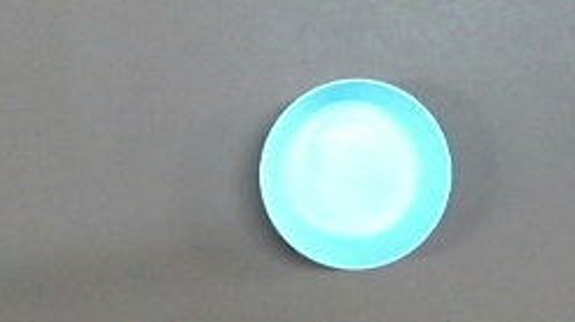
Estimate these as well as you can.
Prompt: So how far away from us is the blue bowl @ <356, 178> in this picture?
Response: ~59.3 cm

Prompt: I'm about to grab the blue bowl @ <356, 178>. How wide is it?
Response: ~12.1 cm

